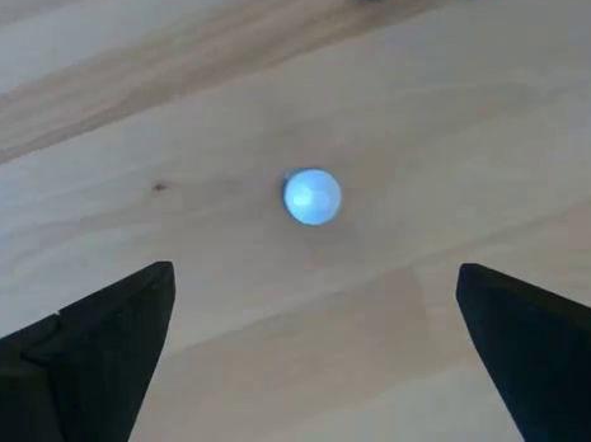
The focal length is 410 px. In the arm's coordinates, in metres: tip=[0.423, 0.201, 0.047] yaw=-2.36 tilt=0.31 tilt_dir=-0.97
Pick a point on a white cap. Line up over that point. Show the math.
White cap: pixel (313, 197)
Where the gripper would land: (298, 249)
Offset right in the picture ~ 0.000 m
Offset up in the picture ~ 0.021 m
Picture right, in the arm's axes = (cos(yaw), sin(yaw)) = (cos(-2.36), sin(-2.36)) = (-0.710, -0.704)
Picture up, in the arm's axes = (-sin(yaw), cos(yaw)) = (0.704, -0.710)
Move = offset right * picture right + offset up * picture up = 0.000 * (-0.710, -0.704) + 0.021 * (0.704, -0.710) = (0.015, -0.015) m
New position = tip + move = (0.423, 0.201) + (0.015, -0.015) = (0.438, 0.186) m
Length of the move = sqrt(0.015**2 + (-0.015)**2) = 0.021 m
Already lined up (within 0.02 m)? 0.021 >= 0.02, so no
